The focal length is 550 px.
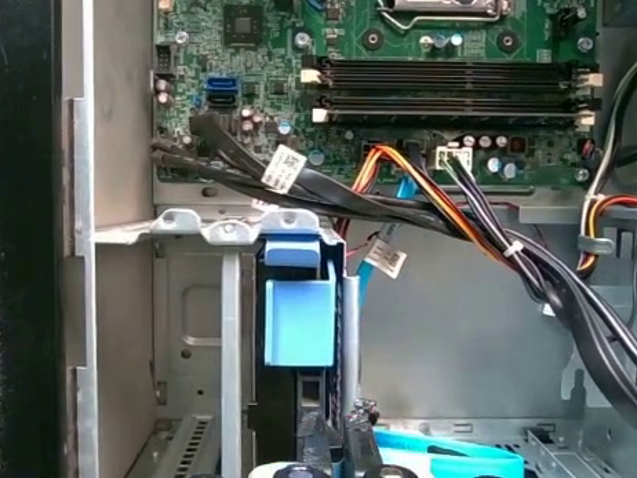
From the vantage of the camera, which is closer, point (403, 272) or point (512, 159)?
point (512, 159)

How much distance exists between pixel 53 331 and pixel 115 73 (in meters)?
0.135

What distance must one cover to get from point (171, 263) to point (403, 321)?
5.57 inches

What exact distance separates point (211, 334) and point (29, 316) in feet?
0.588

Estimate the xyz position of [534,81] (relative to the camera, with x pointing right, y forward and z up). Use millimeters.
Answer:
(117, 295, 85)

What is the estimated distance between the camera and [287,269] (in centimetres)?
16.6

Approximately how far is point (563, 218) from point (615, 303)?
0.067 metres

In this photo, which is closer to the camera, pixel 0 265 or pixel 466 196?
pixel 0 265

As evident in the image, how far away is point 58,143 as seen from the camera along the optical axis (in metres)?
0.145

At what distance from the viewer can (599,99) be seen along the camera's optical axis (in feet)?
0.941

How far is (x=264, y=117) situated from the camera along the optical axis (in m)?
0.297

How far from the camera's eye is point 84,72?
0.485 ft

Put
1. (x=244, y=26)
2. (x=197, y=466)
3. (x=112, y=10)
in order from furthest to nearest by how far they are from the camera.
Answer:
(x=244, y=26) → (x=197, y=466) → (x=112, y=10)

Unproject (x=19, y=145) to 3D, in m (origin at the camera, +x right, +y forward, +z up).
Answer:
(-0.080, 0.141, 0.025)

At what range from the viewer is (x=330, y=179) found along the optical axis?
0.235 metres

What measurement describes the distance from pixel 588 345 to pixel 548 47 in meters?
0.171

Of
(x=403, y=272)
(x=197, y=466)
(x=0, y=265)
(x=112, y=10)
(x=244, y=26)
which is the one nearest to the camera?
(x=0, y=265)

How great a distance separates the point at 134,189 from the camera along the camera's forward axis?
0.267 meters

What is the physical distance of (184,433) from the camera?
292mm

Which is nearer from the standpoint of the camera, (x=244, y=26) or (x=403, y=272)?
(x=244, y=26)

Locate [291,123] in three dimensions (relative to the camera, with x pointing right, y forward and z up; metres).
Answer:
(-0.015, 0.298, 0.064)

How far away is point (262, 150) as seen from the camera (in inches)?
11.76

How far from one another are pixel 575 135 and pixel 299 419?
232 mm
